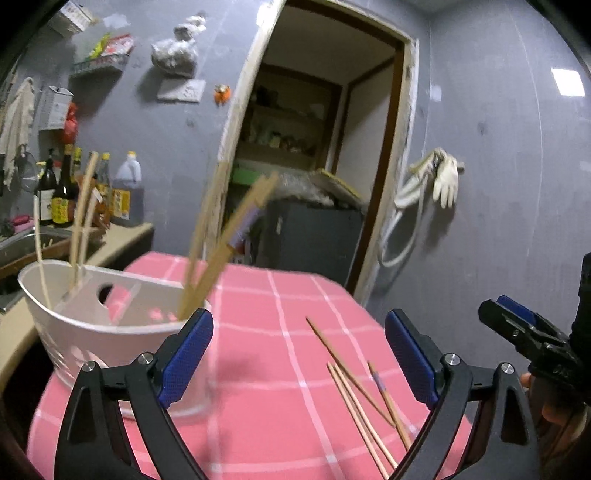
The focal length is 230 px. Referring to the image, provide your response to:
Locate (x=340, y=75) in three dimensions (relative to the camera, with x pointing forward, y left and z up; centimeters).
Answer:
(167.8, -42.1, 166.7)

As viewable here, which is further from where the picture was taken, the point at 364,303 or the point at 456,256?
the point at 364,303

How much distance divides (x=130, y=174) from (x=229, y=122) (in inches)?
15.27

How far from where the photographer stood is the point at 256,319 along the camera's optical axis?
0.340 m

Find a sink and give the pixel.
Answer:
[22, 244]

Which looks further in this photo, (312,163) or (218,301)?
(312,163)

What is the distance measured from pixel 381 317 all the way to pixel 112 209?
1247mm

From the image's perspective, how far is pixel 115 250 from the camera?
0.431 m

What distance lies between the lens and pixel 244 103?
27.06 inches

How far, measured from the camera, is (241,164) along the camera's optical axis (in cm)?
192.5

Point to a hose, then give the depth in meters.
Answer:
(420,216), 0.814 meters

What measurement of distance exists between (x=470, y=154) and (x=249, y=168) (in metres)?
1.772

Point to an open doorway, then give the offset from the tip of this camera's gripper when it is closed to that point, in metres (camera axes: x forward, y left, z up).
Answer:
(314, 148), offset (1.891, -0.170, 1.002)

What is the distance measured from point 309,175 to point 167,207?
0.923m

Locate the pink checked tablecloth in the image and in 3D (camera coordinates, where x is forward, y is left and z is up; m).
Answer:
[266,295], at (0.410, 0.056, -0.086)

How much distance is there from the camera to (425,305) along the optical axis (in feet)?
2.635

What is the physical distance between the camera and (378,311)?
42.51 inches

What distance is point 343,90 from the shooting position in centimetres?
178.5

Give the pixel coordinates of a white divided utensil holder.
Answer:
(111, 325)

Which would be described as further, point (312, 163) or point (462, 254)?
point (312, 163)

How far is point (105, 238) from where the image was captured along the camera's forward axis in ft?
1.525

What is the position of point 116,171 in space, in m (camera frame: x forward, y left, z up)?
(0.601, 0.662, 0.284)
